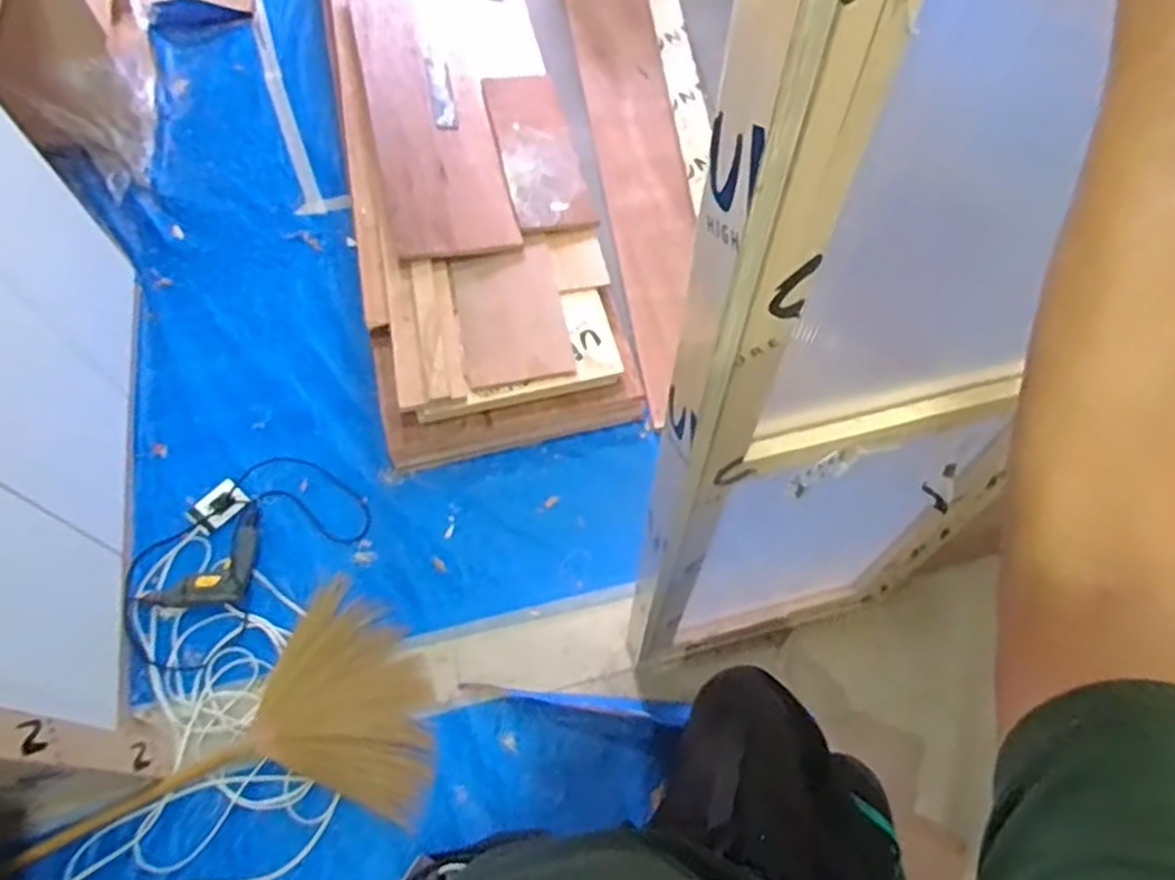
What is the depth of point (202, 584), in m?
1.593
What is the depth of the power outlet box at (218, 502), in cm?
171.4
